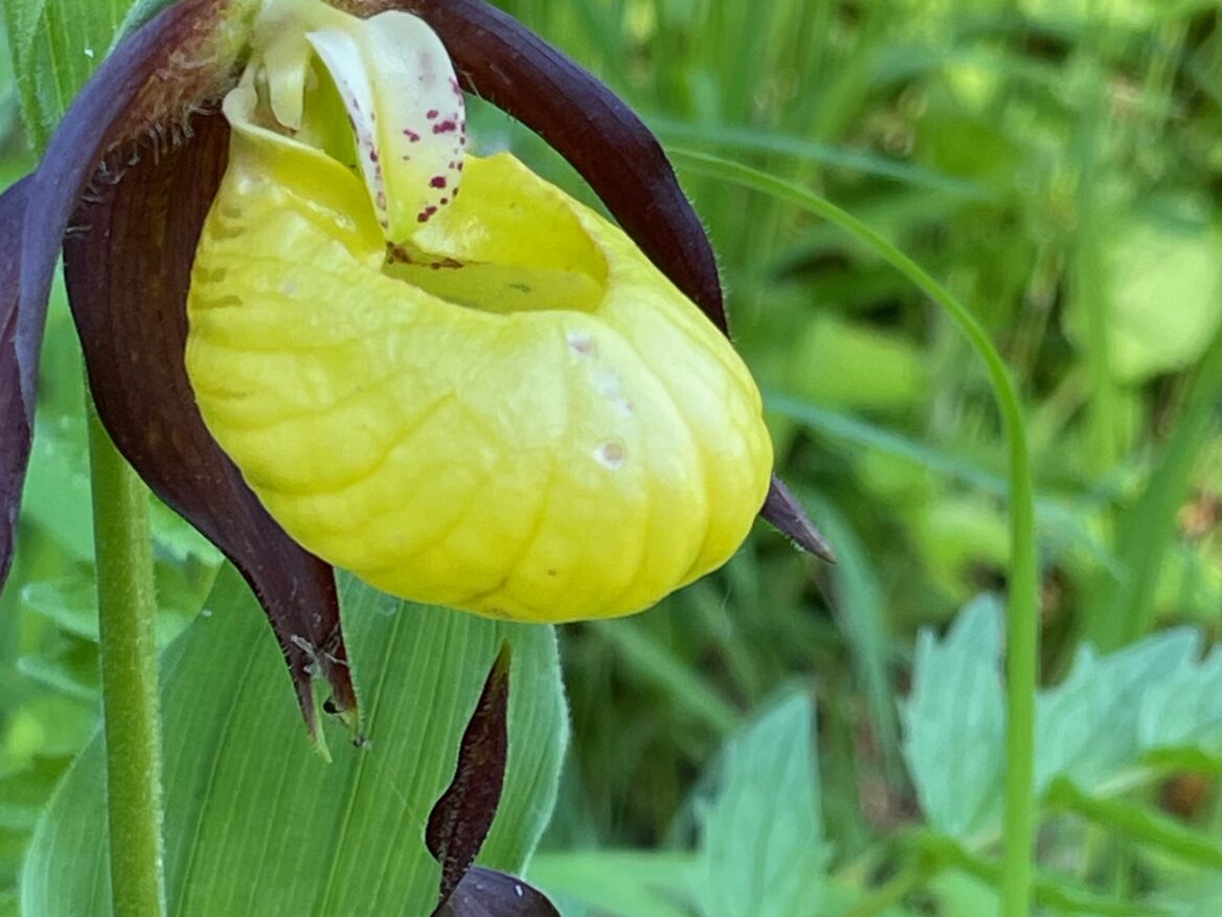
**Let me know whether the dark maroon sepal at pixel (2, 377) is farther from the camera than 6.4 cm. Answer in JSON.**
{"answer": true}

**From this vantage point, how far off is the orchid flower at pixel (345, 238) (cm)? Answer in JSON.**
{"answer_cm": 16.7}

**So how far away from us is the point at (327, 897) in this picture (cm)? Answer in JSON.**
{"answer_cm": 18.9}

